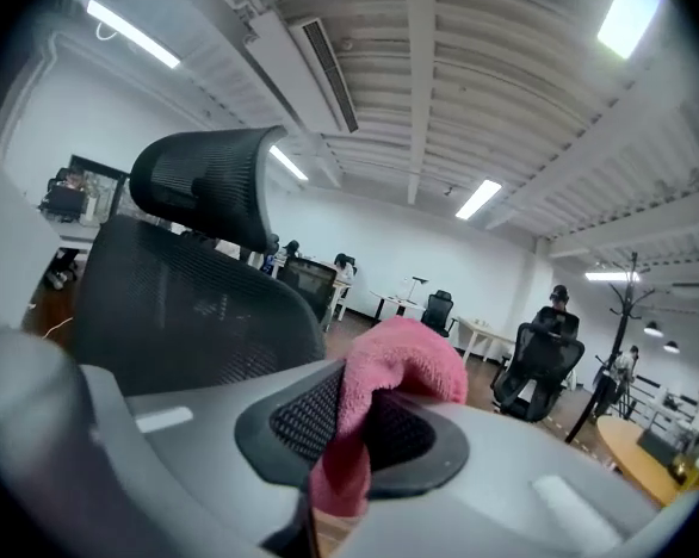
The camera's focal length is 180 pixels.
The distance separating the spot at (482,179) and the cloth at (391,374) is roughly 11 feet.
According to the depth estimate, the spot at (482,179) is 7 feet from the camera.
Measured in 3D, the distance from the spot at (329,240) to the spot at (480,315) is 11 feet.
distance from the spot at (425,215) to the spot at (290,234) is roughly 10 feet
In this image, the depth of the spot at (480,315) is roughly 10 feet.
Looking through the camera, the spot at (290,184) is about 13 feet away.
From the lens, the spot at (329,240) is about 13 feet away.
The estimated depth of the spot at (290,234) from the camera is 14 feet.
